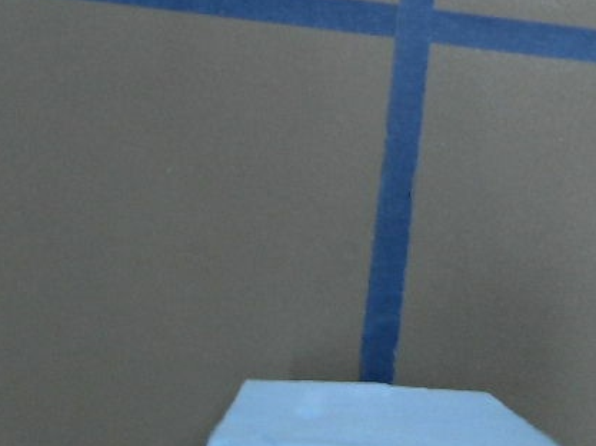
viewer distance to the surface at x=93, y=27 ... 18.2 cm
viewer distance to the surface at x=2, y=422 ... 17.7 cm
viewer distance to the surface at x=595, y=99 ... 18.0 cm
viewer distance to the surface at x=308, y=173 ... 17.9 cm
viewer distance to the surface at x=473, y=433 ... 12.4 cm
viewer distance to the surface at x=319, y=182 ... 17.9 cm
